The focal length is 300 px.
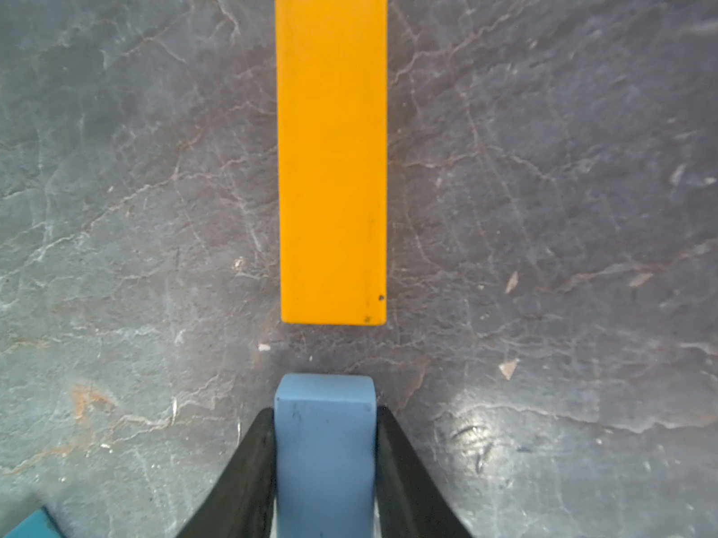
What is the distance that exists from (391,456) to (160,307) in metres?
0.087

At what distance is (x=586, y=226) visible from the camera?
0.093 meters

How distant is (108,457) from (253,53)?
0.146 meters

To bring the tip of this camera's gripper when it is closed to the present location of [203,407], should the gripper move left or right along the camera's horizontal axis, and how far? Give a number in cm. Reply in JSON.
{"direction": "left", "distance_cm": 4.6}

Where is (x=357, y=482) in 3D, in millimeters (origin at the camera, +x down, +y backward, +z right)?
(56, -87, -1)

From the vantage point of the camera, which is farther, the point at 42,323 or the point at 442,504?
the point at 42,323

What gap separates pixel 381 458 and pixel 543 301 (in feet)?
0.205

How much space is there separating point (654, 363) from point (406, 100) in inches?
3.90

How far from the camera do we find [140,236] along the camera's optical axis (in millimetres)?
99

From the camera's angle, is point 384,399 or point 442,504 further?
point 384,399

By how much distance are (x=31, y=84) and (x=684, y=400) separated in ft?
0.756

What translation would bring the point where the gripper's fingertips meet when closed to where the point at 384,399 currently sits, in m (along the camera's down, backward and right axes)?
(-0.009, -0.003, 0.018)

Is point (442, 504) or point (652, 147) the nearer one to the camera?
point (442, 504)

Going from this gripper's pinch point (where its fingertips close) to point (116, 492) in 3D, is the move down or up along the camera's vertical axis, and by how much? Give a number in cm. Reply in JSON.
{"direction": "down", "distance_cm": 3.2}

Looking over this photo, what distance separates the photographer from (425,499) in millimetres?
64

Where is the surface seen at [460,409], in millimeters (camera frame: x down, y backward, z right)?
(40, -98, 31)

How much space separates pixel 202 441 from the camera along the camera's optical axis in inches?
4.11

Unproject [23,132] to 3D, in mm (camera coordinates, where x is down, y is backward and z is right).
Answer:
(-47, -97, -125)

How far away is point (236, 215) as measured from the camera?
3.80 inches

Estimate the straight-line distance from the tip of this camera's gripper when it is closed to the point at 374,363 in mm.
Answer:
25

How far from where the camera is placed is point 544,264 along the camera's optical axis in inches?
3.70

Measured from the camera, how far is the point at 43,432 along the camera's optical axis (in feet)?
0.353

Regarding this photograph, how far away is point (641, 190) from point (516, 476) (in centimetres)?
8.5

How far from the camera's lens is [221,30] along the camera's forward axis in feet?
0.300

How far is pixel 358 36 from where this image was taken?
75 millimetres
